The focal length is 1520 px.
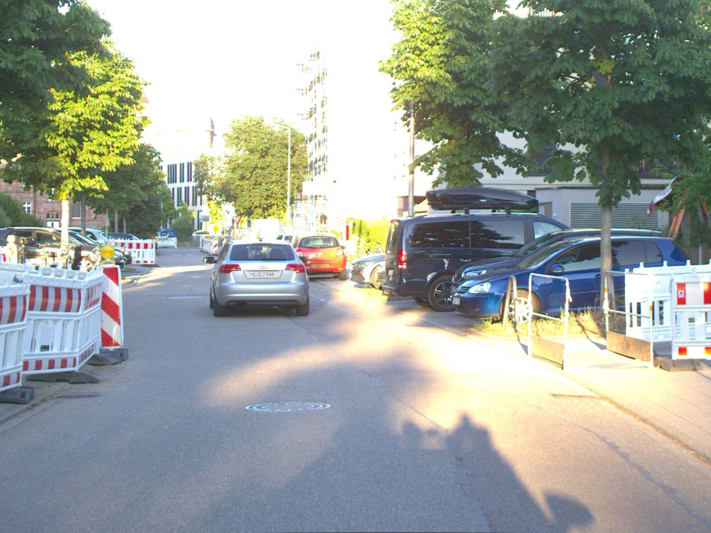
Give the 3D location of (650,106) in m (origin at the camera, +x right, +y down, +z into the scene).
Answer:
(4.52, -2.44, 23.26)

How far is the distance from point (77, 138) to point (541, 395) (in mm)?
30278

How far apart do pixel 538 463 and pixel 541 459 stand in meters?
0.24

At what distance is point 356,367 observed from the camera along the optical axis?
58.5ft

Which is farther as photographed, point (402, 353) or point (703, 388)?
point (402, 353)

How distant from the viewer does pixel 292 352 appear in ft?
65.1

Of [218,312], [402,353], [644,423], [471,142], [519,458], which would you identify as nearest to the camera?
[519,458]

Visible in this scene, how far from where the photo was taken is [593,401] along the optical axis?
15.0m

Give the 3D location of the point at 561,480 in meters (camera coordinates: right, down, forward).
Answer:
(1.33, 1.37, 9.79)

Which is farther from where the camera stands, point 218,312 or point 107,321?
point 218,312

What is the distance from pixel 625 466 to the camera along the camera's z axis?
416 inches

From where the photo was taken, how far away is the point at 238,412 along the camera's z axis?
530 inches

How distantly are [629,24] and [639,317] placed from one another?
14.9ft

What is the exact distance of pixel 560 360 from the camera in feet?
61.1

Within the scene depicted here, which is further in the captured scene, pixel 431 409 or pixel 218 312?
pixel 218 312

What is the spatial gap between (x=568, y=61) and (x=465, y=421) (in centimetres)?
1177

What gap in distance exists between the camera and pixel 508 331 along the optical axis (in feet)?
75.8

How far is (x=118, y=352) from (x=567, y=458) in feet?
31.9

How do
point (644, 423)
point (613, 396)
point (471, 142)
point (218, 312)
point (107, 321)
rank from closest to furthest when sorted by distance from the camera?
point (644, 423) → point (613, 396) → point (107, 321) → point (218, 312) → point (471, 142)

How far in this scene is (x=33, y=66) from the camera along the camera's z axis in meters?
20.8

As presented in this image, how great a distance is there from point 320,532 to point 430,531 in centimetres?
59

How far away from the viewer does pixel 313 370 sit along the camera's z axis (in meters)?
17.4

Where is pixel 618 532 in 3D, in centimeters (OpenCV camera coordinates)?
(140, 141, 811)
